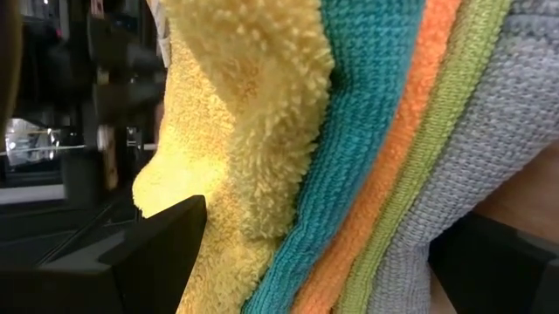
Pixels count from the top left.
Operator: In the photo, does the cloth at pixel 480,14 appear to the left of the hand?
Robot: Nope
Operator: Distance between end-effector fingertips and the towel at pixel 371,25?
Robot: 6.8 cm away.
